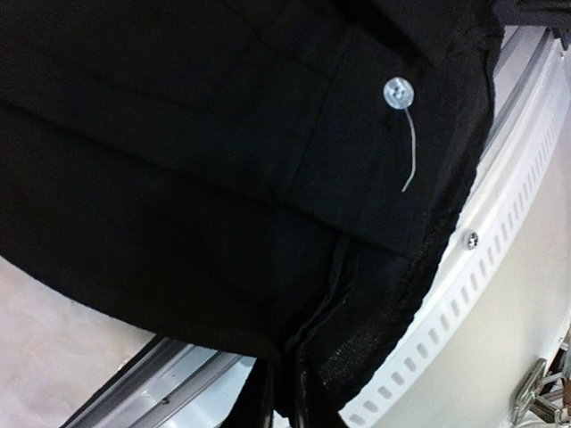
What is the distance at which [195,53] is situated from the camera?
0.258 ft

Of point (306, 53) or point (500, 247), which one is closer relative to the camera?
point (306, 53)

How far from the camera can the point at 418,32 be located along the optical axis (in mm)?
87

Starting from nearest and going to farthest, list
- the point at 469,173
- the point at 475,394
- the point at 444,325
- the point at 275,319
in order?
the point at 275,319
the point at 469,173
the point at 444,325
the point at 475,394

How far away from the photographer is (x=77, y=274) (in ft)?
0.25

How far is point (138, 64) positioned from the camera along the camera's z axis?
7.4 centimetres

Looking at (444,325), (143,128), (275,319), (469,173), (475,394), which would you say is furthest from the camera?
(475,394)

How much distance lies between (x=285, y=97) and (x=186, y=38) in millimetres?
35

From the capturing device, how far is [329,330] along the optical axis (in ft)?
0.35

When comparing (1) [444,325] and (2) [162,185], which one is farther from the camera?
(1) [444,325]

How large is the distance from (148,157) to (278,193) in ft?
0.13

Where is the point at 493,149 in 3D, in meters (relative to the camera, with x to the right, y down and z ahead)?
(0.130, -0.037, 0.154)

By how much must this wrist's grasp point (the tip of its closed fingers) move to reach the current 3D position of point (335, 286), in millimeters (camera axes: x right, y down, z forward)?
(19, -25, 13)

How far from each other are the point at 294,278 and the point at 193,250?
36mm

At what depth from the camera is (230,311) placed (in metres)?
0.09

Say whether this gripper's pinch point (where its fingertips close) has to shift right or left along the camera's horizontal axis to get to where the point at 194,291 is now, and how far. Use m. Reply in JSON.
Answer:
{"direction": "left", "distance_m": 0.028}

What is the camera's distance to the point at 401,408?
0.500ft

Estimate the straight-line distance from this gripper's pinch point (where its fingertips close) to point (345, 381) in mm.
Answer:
36

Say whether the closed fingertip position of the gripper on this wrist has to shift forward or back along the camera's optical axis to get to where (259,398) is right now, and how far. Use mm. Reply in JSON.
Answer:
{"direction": "back", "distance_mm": 27}

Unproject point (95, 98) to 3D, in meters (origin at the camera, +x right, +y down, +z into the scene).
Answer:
(-0.054, -0.032, 0.072)

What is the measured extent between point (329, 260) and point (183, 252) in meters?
0.05

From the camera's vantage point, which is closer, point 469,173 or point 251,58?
point 251,58

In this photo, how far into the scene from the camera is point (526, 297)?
8.29 inches

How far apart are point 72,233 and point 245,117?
6.3 centimetres

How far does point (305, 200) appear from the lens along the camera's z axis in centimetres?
9.1

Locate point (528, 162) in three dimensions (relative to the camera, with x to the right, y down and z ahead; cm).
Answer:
(18.6, -3.5, 17.7)

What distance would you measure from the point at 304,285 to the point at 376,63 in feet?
0.26
